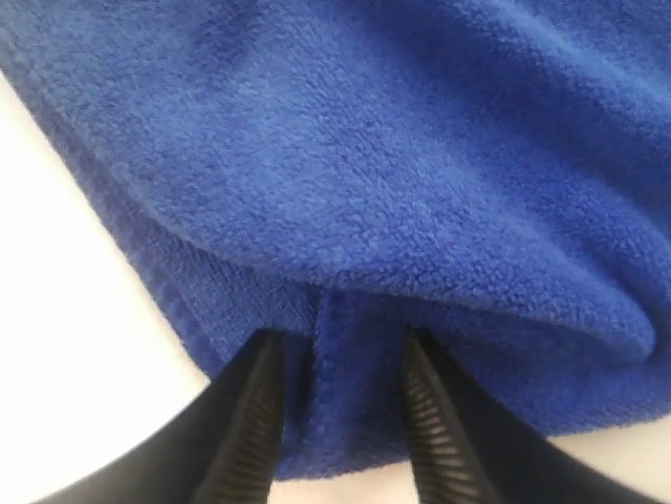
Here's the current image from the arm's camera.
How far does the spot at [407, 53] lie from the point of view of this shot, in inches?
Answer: 4.1 in
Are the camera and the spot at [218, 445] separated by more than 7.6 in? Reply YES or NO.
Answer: NO
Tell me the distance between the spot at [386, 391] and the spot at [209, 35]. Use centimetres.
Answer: 8.3 cm
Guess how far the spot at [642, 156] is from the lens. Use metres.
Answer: 0.103 m
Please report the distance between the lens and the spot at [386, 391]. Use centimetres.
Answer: 11.0 cm
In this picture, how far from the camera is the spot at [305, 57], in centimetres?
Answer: 10.3 cm
